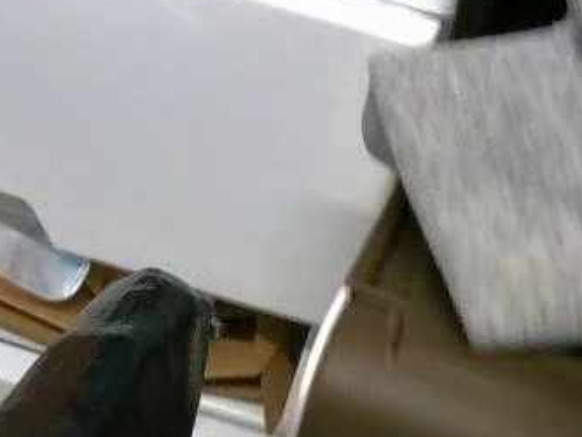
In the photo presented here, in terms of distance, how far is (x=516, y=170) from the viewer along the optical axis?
0.159 metres

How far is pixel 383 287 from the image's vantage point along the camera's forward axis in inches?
6.54

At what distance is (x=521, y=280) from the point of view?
0.154 meters

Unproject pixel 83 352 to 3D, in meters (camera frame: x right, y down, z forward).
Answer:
(-0.021, 0.014, 0.075)

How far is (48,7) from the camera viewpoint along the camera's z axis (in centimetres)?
28.9

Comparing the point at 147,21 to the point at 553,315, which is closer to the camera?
the point at 553,315

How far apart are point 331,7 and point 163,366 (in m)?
0.209

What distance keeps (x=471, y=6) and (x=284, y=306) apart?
0.160 metres

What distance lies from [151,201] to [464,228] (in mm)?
196

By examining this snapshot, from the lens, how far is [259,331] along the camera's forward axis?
381 mm

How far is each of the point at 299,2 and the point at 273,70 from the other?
0.086 feet

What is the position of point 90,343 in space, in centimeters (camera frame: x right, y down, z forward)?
(-2.0, 1.3, 7.6)

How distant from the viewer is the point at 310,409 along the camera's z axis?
147 millimetres

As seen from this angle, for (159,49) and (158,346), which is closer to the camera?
(158,346)

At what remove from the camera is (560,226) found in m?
0.154

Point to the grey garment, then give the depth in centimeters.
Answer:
[525,201], 15.7 centimeters

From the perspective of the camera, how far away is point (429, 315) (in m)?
0.161

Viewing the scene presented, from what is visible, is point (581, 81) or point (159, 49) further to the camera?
point (159, 49)
